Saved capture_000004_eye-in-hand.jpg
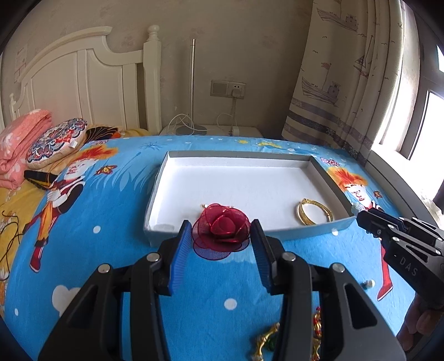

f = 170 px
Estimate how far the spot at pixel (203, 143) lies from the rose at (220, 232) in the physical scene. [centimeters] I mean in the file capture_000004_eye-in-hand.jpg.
approximately 29.3 centimetres

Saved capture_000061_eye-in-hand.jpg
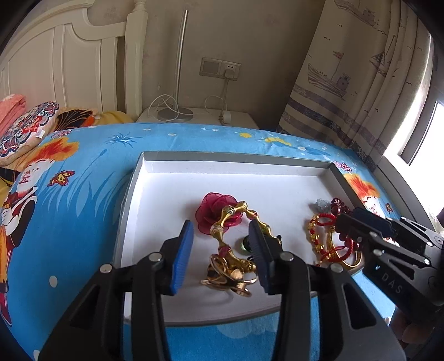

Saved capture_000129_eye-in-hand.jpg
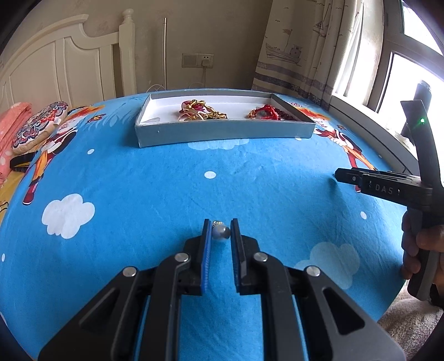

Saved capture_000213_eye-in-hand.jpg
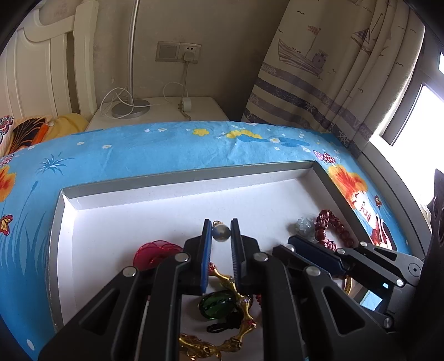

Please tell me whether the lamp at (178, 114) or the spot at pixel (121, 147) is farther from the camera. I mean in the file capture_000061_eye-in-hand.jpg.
the lamp at (178, 114)

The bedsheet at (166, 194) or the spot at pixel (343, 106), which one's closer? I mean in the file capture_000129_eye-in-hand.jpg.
the bedsheet at (166, 194)

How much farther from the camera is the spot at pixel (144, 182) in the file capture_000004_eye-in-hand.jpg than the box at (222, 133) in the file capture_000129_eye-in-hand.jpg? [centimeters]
3.5 centimetres

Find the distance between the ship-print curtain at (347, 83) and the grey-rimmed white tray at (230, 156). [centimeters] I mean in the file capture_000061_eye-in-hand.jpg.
approximately 58.4 centimetres

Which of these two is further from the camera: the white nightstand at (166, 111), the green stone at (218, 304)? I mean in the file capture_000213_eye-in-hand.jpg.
the white nightstand

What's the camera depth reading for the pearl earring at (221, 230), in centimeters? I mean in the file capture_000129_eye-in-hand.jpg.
approximately 12.0 centimetres

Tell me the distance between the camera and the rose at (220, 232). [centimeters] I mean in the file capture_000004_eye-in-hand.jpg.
approximately 10.9 centimetres

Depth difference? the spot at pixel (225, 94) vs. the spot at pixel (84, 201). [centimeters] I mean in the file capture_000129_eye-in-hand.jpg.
approximately 20.9 centimetres

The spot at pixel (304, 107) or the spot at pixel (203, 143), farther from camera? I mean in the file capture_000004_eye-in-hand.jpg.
the spot at pixel (304, 107)

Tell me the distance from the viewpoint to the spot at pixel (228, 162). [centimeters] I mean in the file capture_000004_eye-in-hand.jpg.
approximately 31.5 centimetres

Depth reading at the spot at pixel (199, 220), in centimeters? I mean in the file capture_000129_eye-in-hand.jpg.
approximately 14.6 centimetres

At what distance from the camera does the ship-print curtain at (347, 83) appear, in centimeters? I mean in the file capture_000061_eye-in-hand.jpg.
approximately 41.2 centimetres

